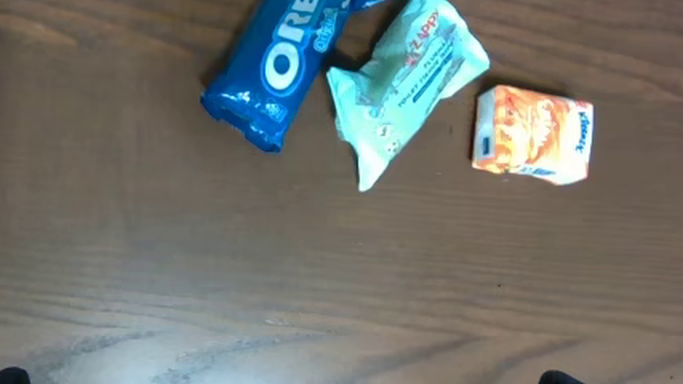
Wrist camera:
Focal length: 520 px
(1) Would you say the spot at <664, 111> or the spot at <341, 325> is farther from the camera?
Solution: the spot at <664, 111>
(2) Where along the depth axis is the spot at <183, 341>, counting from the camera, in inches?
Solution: 12.9 inches
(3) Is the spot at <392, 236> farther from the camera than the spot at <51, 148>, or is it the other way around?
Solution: the spot at <392, 236>
